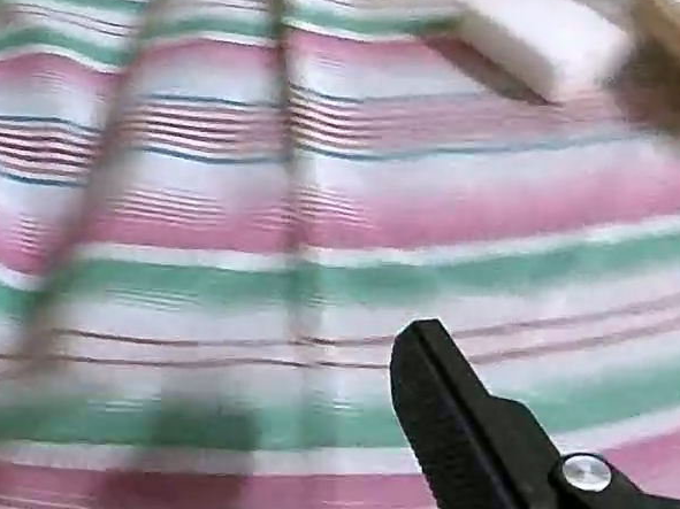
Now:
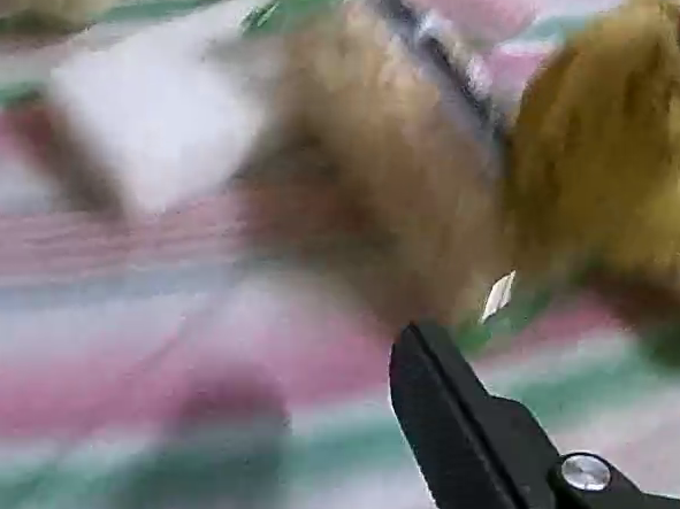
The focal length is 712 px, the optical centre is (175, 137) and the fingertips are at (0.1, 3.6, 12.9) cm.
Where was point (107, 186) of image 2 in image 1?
[532, 79]
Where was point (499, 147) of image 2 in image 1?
out of view
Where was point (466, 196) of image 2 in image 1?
out of view
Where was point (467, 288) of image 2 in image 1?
out of view
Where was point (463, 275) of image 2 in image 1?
out of view
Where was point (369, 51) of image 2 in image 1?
out of view
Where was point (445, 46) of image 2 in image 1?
out of view
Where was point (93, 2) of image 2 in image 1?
out of view
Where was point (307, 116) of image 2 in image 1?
[655, 37]
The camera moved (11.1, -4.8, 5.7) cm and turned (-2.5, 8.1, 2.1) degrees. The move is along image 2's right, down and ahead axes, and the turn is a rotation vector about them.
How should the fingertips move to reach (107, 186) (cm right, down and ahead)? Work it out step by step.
Match in image 1: (532, 79)
Lens distortion: too large to triangulate
Estimated depth: about 18.9 cm
Right of the camera = (x - centre x) * depth / focal length = (107 - 175) * 18.9 / 712 = -1.8 cm
Down from the camera = (y - centre y) * depth / focal length = (186 - 137) * 18.9 / 712 = 1.3 cm
Offset = (right, down, depth) - fingertips = (-1.8, 1.3, 18.9) - (0.1, 3.6, 12.9) = (-1.9, -2.3, 6.0) cm
Between the fingers? no
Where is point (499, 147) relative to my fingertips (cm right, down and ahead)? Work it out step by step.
Match in image 1: out of view, so can't triangulate
Estimated depth: about 16.0 cm
Right of the camera: about 7.9 cm
Down from the camera: about 0.2 cm
Offset = (right, down, depth) - fingertips = (7.9, 0.2, 16.0) - (0.1, 3.6, 12.9) = (7.8, -3.4, 3.1) cm
Between the fingers? no
